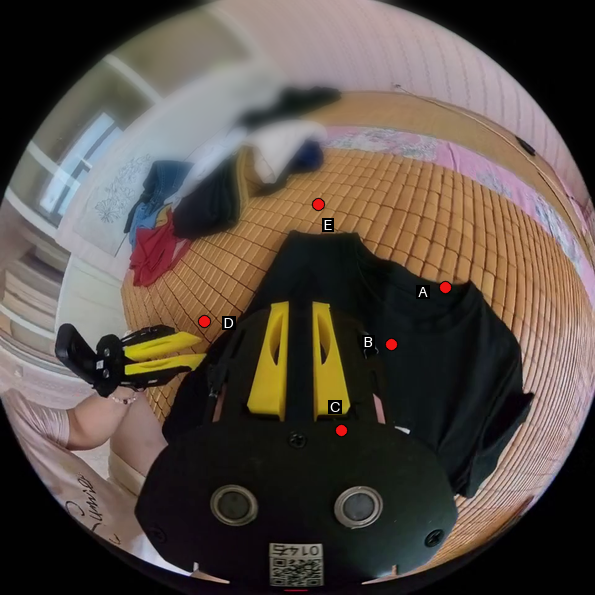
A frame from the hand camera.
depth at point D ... 0.301 metres
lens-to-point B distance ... 0.185 metres
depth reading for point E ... 0.297 metres
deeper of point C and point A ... Point A
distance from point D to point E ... 0.309 metres
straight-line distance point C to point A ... 0.229 metres
